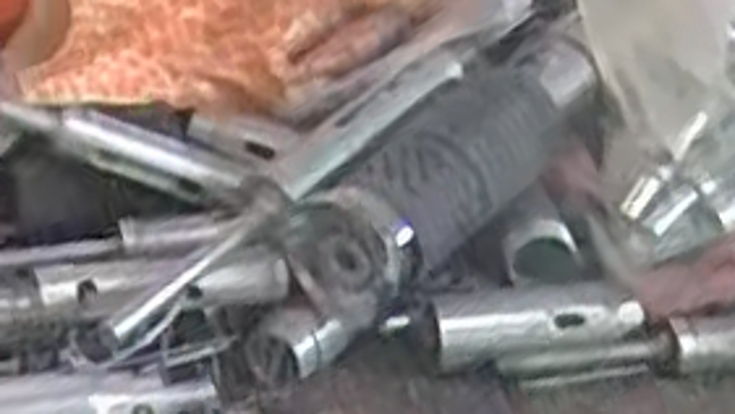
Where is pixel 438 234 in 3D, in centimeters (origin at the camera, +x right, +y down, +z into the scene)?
(2.3, 0.9, 51.3)

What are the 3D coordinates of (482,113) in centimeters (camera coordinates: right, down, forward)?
(3.9, -3.2, 53.6)

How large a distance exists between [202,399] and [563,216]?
14.4cm

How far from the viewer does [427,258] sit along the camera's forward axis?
510 millimetres

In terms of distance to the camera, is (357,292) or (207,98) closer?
(357,292)

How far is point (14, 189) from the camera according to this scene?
519 millimetres

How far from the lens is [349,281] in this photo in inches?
19.70

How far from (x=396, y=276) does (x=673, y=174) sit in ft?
0.344

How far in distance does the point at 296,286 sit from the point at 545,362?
0.276 ft

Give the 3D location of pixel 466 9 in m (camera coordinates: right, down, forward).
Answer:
(0.036, -0.071, 0.568)

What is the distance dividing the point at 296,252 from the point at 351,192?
0.026 meters

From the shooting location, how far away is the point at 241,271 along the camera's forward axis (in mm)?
505

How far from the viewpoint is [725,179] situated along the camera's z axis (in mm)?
535

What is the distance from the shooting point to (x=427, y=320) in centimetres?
51.4

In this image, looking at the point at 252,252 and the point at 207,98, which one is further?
the point at 207,98

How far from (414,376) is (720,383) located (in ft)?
0.325

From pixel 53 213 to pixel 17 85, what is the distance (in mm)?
45

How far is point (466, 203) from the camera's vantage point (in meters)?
0.521

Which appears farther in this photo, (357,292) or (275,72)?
(275,72)

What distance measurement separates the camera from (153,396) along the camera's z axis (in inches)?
18.81

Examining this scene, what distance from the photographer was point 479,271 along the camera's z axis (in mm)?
523
